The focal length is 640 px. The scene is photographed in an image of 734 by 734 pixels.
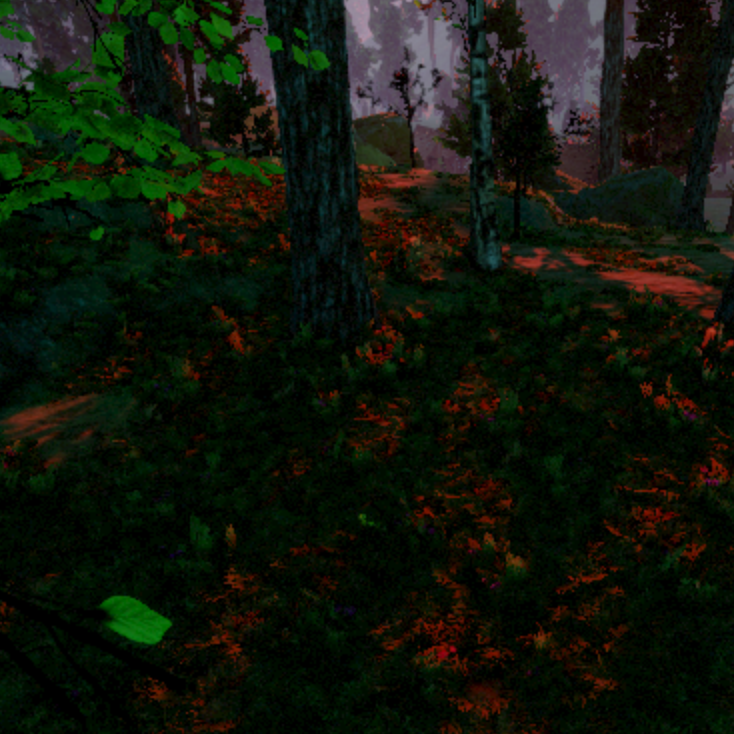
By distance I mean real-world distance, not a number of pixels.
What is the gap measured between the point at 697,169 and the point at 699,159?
0.32 meters

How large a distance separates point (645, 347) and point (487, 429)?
3348mm

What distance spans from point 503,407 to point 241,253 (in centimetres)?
698

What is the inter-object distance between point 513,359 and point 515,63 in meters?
49.2

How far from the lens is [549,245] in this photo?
17129 millimetres

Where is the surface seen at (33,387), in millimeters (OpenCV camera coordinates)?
(-4189, 328, 9103)

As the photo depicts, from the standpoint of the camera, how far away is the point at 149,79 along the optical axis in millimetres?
19802

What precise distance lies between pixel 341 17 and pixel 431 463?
18.1 feet

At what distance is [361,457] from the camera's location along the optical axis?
6275 mm

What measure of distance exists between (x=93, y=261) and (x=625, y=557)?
9531mm

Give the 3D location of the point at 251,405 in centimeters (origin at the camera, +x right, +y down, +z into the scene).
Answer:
(-130, 49, 788)

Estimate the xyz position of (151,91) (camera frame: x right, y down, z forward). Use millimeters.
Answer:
(-5728, -7494, 19916)

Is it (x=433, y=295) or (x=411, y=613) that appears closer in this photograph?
(x=411, y=613)

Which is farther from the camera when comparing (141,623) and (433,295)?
(433,295)

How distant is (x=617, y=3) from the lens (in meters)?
39.8

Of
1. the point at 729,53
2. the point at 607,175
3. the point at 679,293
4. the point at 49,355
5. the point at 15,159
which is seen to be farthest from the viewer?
the point at 607,175

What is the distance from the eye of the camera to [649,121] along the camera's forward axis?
1882 inches

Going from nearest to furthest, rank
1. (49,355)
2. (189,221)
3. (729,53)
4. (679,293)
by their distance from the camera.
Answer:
(49,355), (679,293), (189,221), (729,53)

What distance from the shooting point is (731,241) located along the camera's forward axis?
17835 mm

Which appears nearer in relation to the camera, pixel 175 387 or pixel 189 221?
pixel 175 387

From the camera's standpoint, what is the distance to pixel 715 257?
1537cm

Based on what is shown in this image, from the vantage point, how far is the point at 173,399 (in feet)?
26.4

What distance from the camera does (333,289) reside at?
9252 millimetres
